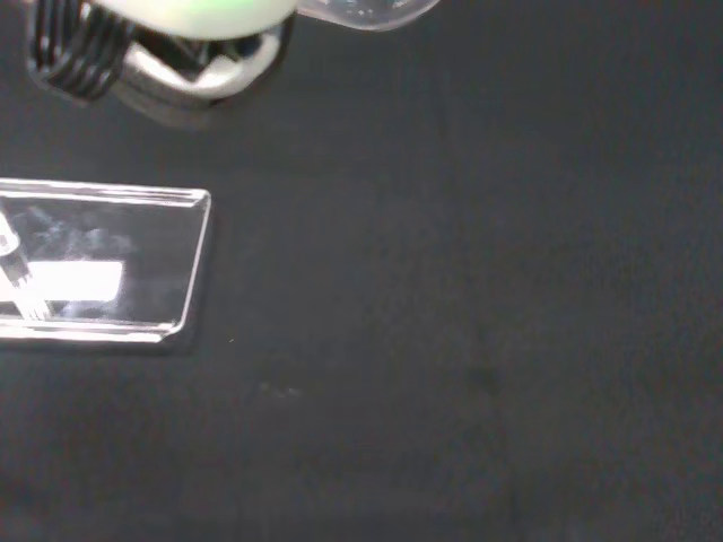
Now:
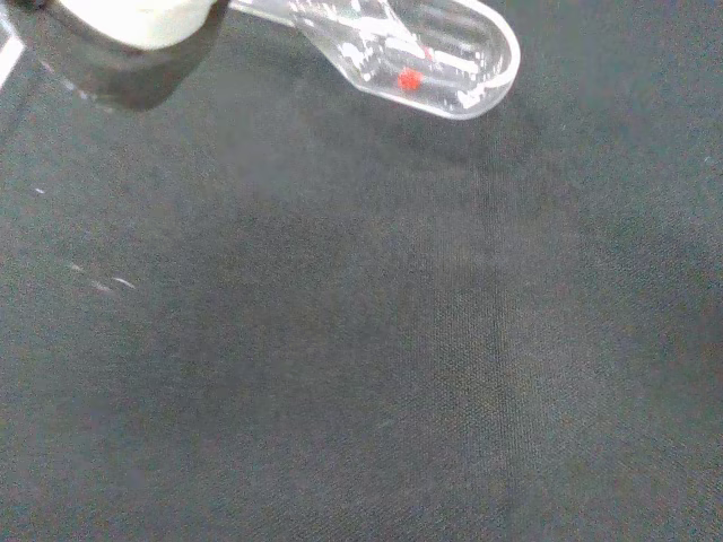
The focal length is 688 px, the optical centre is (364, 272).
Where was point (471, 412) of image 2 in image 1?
[491, 447]
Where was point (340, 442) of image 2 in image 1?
[424, 469]
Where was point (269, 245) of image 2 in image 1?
[364, 359]
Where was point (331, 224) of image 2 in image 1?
[397, 343]
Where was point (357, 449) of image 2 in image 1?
[434, 472]
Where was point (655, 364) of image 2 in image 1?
[585, 412]
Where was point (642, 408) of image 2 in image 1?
[580, 437]
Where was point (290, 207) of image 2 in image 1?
[371, 334]
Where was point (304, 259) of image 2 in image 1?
[385, 366]
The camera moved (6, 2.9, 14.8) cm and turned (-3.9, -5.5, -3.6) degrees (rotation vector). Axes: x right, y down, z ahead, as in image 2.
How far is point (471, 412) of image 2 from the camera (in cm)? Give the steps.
Match in image 1: (491, 447)
Lens distortion: small
Corrected for the turn = (491, 447) rotated by (3.9, 5.5, 3.6) degrees = (548, 411)
Disparity in x = 548 - 471 = 77 px
Pixels from centre = 548 - 364 = 184 px
Depth = (focal length * move right - pixels from centre * move ahead) / disparity = (688 * 6 - 184 * 14.8) / 77 = (4128 - 2723.2) / 77 = 1404.8 / 77 = 18.2 cm
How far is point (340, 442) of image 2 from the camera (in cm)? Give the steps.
Match in image 1: (424, 469)
Lens distortion: small
Corrected for the turn = (424, 469) rotated by (3.9, 5.5, 3.6) degrees = (479, 427)
Disparity in x = 479 - 340 = 139 px
Pixels from centre = 479 - 364 = 115 px
Depth = (focal length * move right - pixels from centre * move ahead) / disparity = (688 * 6 - 115 * 14.8) / 139 = (4128 - 1702) / 139 = 2426 / 139 = 17.5 cm
